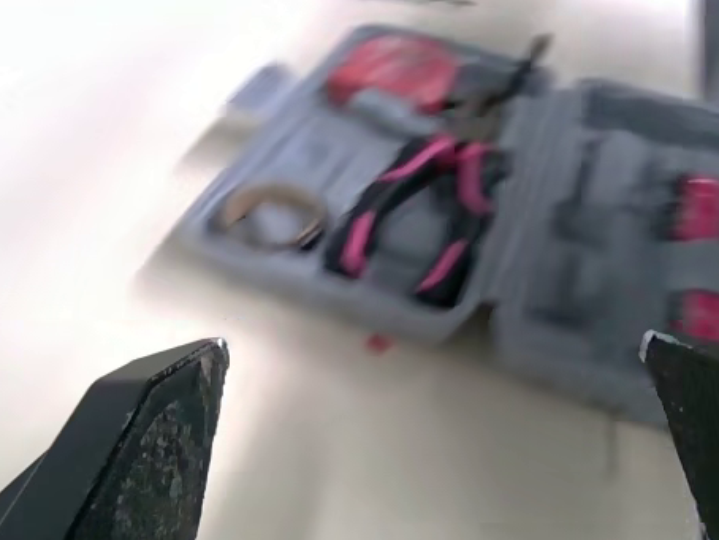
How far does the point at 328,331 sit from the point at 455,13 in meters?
0.275

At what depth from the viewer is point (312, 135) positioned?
286 mm

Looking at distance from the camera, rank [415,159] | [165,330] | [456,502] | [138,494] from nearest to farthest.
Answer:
1. [138,494]
2. [456,502]
3. [165,330]
4. [415,159]

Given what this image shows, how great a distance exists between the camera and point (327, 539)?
0.178 metres

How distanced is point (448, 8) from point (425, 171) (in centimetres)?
19.7

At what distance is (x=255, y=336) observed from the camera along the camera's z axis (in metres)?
0.222

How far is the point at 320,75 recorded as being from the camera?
1.051ft

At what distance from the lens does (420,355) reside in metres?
0.220

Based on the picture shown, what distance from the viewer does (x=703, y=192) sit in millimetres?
272

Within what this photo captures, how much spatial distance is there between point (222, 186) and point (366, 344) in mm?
91

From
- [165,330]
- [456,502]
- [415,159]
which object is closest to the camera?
[456,502]

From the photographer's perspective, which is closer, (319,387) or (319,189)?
(319,387)

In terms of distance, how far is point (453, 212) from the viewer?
10.26 inches

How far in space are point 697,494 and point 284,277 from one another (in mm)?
164

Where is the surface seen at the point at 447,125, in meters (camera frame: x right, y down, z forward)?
(0.042, -0.068, 0.296)

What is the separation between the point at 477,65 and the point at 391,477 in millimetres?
229

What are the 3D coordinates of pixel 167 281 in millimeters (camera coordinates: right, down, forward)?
(-72, 4, 237)

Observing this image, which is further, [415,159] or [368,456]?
[415,159]

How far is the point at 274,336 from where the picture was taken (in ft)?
0.729

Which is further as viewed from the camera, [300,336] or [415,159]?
[415,159]

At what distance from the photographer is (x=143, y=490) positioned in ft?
0.222

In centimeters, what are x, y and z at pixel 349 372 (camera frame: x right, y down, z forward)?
(-0.3, 3.6, 21.4)

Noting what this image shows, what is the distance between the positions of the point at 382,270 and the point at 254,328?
2.08 inches
